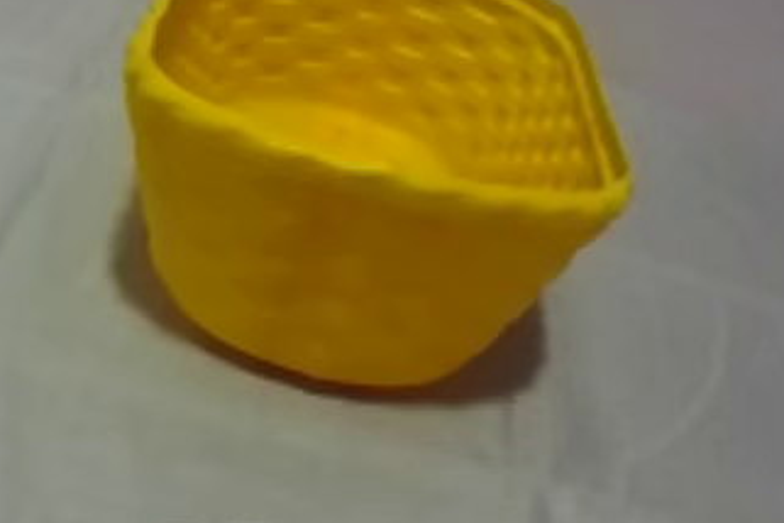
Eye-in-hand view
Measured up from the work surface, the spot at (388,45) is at 4.9 cm.
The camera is 26.0 cm above the work surface.
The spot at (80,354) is 0.0 cm above the work surface.
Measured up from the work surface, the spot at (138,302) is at 0.0 cm.
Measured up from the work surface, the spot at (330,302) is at 4.9 cm.
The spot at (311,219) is 8.4 cm above the work surface.
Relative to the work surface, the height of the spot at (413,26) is 6.4 cm.
